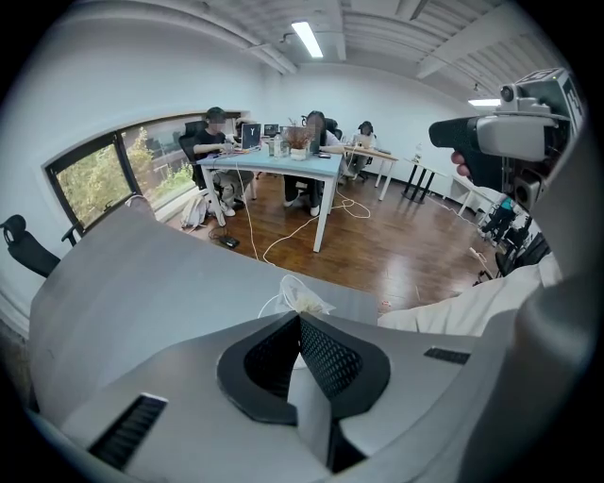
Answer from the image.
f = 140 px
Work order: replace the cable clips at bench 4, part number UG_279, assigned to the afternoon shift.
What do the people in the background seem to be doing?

They seem to be sitting and working at desks.

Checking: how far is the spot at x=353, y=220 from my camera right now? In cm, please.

177.3

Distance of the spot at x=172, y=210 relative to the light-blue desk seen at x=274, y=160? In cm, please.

167.1

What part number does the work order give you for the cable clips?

UG_279

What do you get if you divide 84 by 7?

Dividing 84 by 7 gives 12.

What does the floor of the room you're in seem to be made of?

The floor seems to be made of brown wood or wood-look planks.

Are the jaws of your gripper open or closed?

They look closed, or nearly so.

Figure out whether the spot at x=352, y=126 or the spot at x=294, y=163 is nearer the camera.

spot at x=294, y=163

